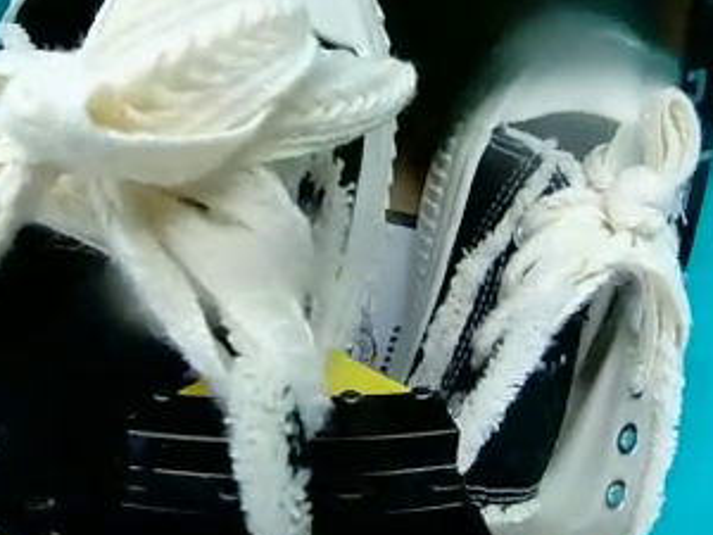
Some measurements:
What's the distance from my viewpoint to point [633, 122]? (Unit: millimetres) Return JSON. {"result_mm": 136}
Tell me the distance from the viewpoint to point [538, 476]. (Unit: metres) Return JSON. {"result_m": 0.148}
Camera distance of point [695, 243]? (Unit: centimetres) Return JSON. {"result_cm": 18.5}
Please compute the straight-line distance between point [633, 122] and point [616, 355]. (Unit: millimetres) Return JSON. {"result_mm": 73}
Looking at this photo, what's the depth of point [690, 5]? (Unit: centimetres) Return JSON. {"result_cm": 18.2}
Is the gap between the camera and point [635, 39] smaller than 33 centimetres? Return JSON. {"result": true}
